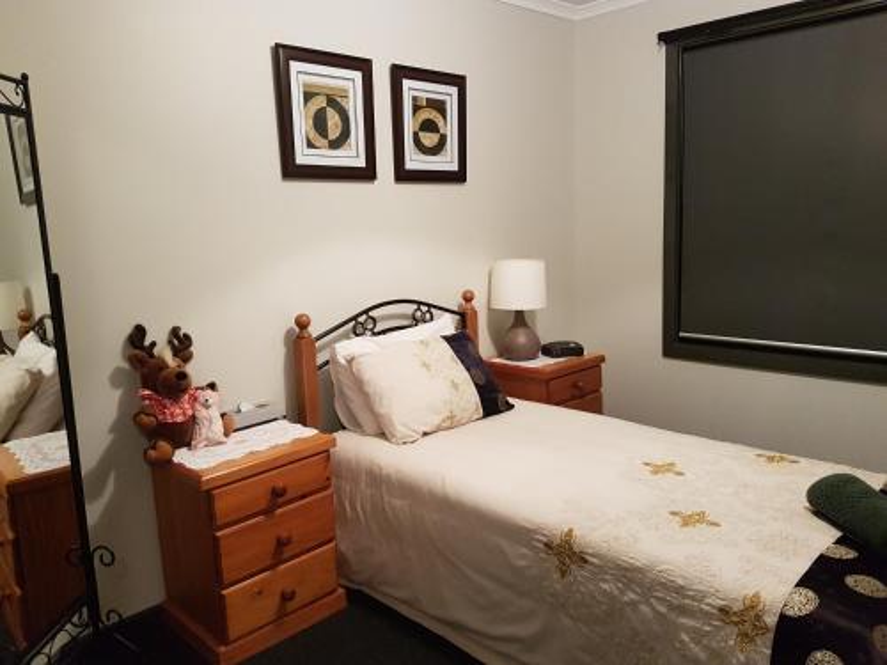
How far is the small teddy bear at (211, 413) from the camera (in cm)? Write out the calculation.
Endpoints: (208, 385), (208, 447)
Actual size ≈ 19.7 cm
Size in the image = 447 − 385 = 62 px
Focal length ≈ 670 px
Depth = focal length × actual size ÷ size in the image = 670 × 19.7 ÷ 62 = 212.9 cm
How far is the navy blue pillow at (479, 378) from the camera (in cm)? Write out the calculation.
Endpoints: (458, 330), (500, 413)
Actual size ≈ 37.1 cm
Size in the image = √((500 − 458)² + (413 − 330)²) = 93 px
Depth = focal length × actual size ÷ size in the image = 670 × 37.1 ÷ 93 = 267.3 cm
